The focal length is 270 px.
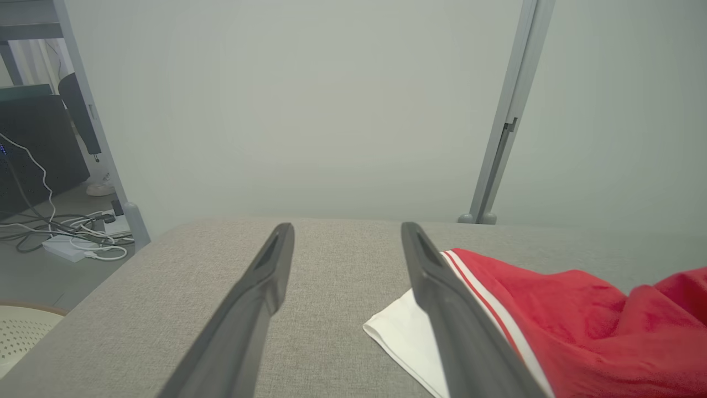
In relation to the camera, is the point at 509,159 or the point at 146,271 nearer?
the point at 146,271

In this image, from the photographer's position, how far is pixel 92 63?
1.970 ft

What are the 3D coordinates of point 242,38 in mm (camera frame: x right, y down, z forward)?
(-237, -343, 587)

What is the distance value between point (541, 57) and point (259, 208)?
0.781m

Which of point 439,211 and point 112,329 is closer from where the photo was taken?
point 112,329

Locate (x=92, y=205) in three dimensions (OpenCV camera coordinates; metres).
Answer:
(-1.273, 0.028, 1.281)

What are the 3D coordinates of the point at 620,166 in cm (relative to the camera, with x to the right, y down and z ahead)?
(71.1, -8.7, 69.7)

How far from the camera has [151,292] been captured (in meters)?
0.293

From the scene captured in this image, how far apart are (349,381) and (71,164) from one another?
6.595 feet

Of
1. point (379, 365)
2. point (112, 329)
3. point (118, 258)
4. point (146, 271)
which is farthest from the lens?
point (118, 258)

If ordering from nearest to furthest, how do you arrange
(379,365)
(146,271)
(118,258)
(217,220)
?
(379,365), (146,271), (217,220), (118,258)

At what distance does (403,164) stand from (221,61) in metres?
0.483

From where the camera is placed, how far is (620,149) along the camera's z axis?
677 mm

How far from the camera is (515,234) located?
431mm

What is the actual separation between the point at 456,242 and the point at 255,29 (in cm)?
58.3

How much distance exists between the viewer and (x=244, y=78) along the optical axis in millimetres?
622

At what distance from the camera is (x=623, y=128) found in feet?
2.147

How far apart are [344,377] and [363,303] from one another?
0.079 meters

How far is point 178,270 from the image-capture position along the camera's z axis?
32.8 cm

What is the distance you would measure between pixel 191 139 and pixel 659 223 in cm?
134.5

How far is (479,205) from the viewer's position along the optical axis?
0.761 metres

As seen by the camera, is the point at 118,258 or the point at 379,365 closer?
the point at 379,365

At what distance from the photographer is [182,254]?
1.185 feet
